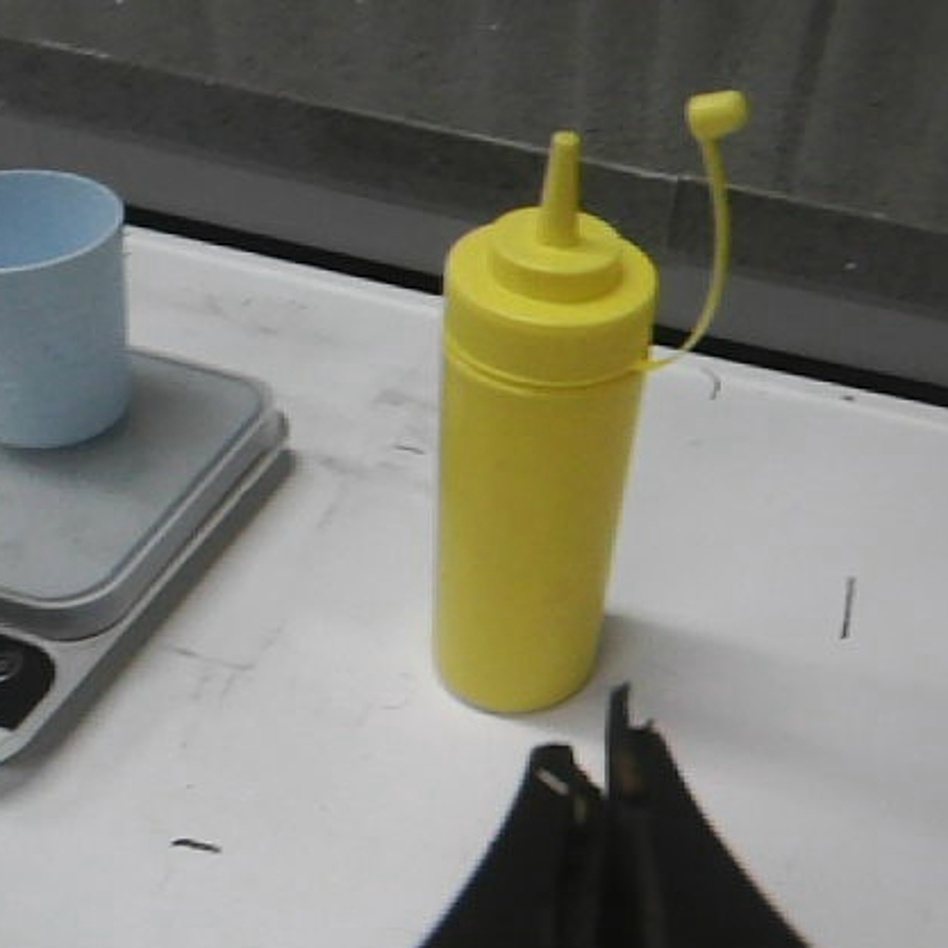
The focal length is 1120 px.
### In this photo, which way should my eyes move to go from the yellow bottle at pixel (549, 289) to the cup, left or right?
left

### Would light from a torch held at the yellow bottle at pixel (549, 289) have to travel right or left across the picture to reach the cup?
left

